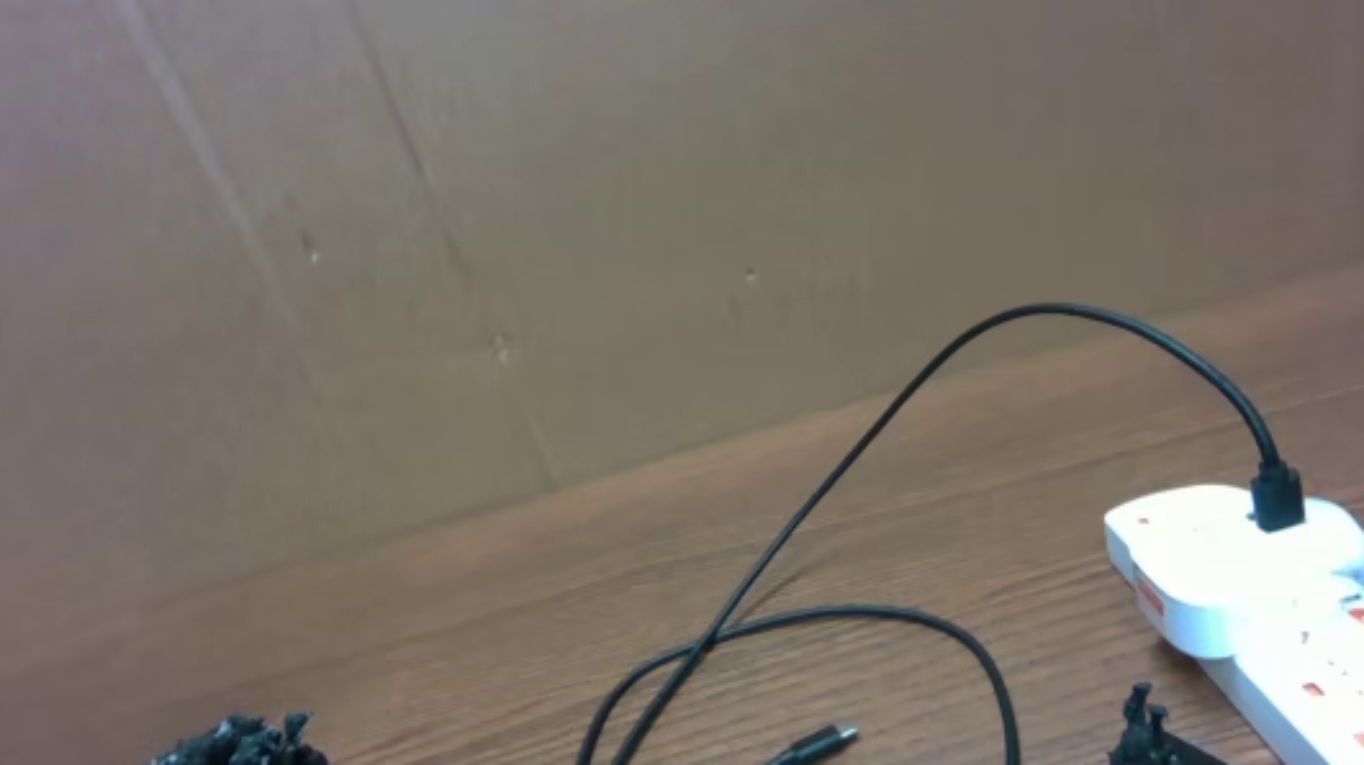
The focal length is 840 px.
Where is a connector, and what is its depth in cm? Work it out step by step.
Pixel: (1275, 486)
Edges: (1277, 463), (1277, 530)
Size in pixels = 530 - 463 = 67 px
Real size ≈ 2.3 cm
Distance = focal length * real size / size in pixels = 840 * 2.3 / 67 = 28.8 cm
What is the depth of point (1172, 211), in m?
0.580
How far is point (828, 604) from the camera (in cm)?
41.8
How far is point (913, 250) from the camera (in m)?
0.592
